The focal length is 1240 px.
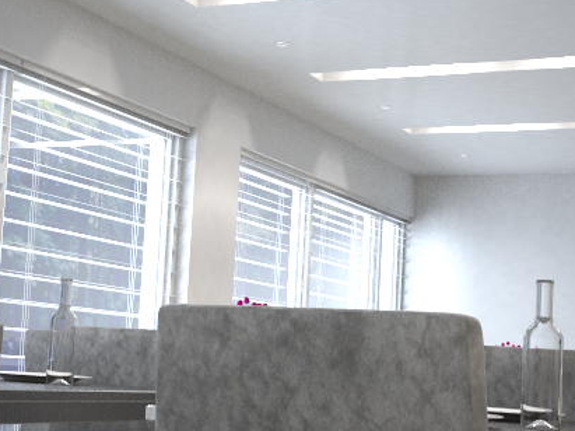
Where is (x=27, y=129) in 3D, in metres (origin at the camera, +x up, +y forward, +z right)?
(0.44, 6.27, -1.34)

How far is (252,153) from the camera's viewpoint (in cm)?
845

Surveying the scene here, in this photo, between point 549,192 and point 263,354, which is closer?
point 263,354

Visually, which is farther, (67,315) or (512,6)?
(512,6)

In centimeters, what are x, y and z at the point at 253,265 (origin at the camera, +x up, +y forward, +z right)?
(-35, 876, -24)

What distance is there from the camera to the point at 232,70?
25.3ft

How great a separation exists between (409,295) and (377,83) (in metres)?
3.89

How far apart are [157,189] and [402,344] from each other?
20.7ft

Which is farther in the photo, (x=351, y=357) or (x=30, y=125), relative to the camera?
(x=30, y=125)

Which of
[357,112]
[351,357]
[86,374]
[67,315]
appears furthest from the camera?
[357,112]

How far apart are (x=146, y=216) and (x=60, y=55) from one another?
1.42 meters

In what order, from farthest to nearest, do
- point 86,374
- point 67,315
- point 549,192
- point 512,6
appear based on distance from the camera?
1. point 549,192
2. point 512,6
3. point 86,374
4. point 67,315

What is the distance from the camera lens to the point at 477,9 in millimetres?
6237

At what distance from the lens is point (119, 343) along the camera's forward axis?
2791 millimetres

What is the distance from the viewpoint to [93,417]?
2175 millimetres

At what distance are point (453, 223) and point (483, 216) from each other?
0.27 meters

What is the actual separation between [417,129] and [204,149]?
7.74ft

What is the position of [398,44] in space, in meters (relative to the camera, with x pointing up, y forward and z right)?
(0.95, 6.95, 0.60)

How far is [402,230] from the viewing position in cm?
1141

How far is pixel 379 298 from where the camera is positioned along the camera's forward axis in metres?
11.1

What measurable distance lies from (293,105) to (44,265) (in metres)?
2.83

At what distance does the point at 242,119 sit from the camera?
8212mm

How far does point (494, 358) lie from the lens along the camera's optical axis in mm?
2391
